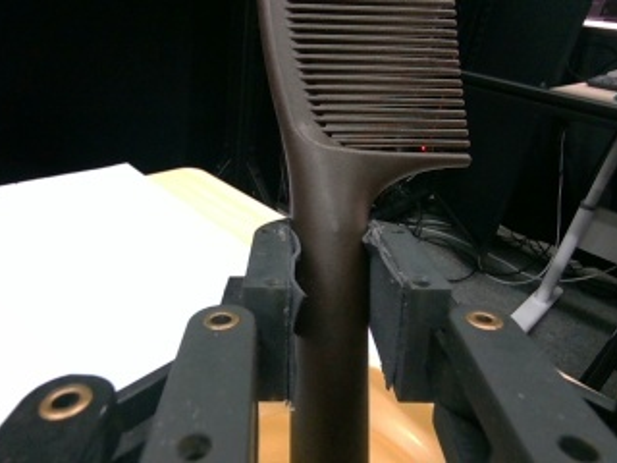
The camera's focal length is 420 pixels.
[INFO] nearest to cam (the spot at <126, 80>|the dark brown comb located at <340, 174>): The dark brown comb located at <340, 174>
[INFO] depth to the spot at <143, 43>: 1.16 metres
[INFO] the spot at <112, 64> depth from viewpoint: 1.12 metres
